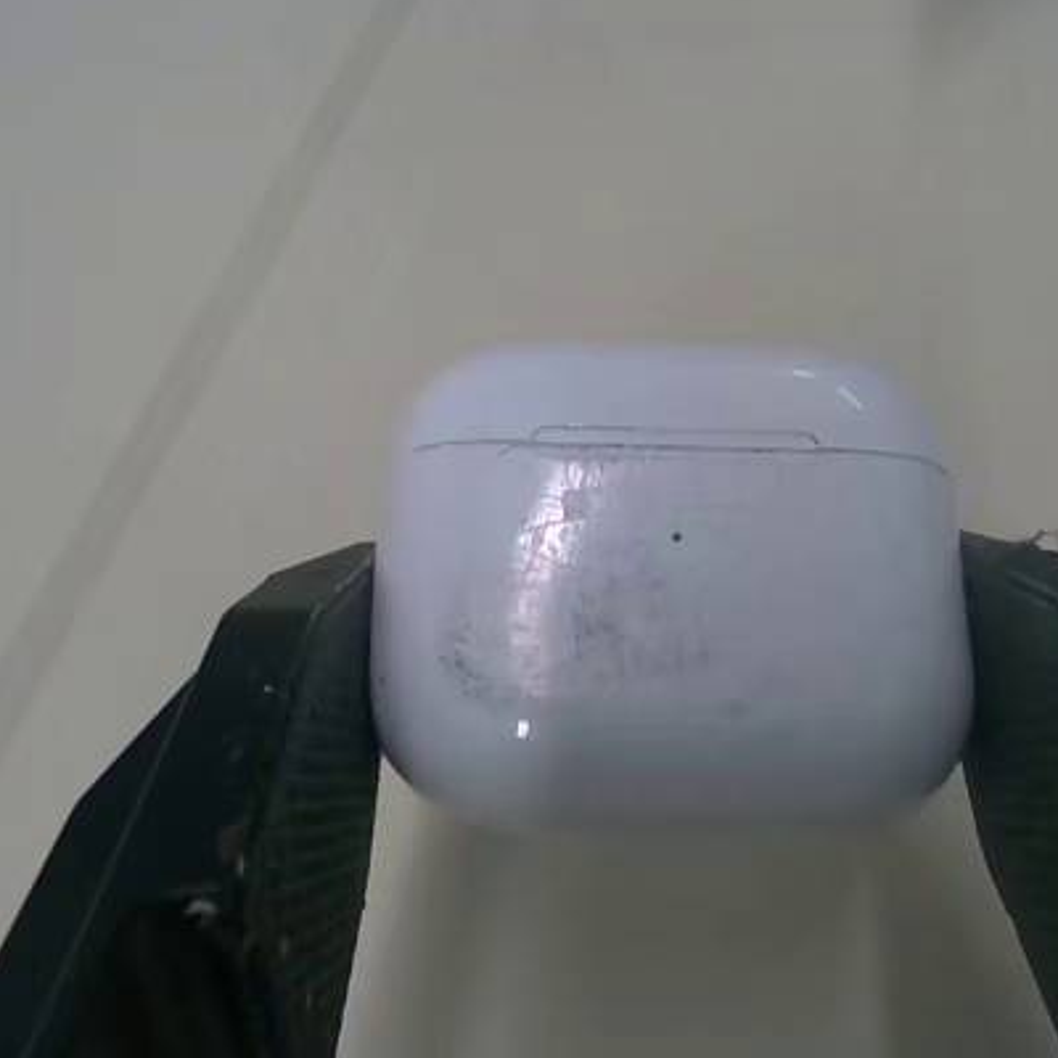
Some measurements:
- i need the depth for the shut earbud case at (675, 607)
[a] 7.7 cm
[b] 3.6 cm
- [a] 7.7 cm
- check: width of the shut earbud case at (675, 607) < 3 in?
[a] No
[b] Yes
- [b] Yes
